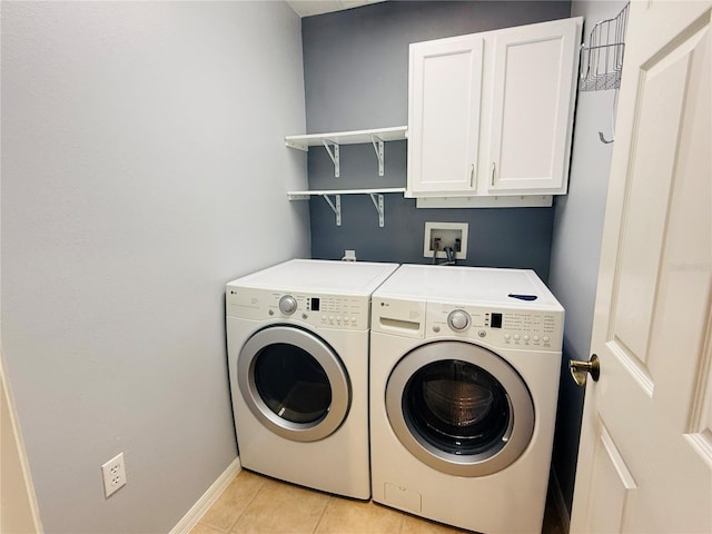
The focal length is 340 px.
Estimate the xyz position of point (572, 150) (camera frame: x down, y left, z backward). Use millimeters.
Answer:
(-513, -955, -1512)

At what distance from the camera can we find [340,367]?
1393 mm

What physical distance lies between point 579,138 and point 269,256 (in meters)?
1.56

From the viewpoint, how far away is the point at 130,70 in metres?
1.09

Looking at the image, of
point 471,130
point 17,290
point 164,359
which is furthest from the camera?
point 471,130

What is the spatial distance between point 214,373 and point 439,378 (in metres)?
0.98

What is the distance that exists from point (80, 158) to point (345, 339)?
1.03 metres

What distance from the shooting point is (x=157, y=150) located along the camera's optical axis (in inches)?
47.4

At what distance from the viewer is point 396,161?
2043 mm

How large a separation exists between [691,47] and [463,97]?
1.18 meters

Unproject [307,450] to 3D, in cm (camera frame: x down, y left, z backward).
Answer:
(83, 22, -155)

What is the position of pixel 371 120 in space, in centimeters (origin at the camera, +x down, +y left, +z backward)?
(-88, -9, -206)

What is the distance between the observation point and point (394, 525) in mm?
1453

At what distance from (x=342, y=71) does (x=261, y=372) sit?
1.77 metres

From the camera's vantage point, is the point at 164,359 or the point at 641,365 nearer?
the point at 641,365

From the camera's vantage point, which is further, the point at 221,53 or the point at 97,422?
the point at 221,53

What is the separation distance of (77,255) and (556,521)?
6.69 feet

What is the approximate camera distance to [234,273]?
1.62m

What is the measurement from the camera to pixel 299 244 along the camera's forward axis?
7.21 ft

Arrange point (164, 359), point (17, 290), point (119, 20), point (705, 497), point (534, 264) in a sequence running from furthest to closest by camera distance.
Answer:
point (534, 264) > point (164, 359) > point (119, 20) > point (17, 290) > point (705, 497)

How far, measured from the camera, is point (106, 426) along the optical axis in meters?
1.08

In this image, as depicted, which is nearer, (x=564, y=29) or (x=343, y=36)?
(x=564, y=29)

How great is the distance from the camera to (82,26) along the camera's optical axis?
95 centimetres
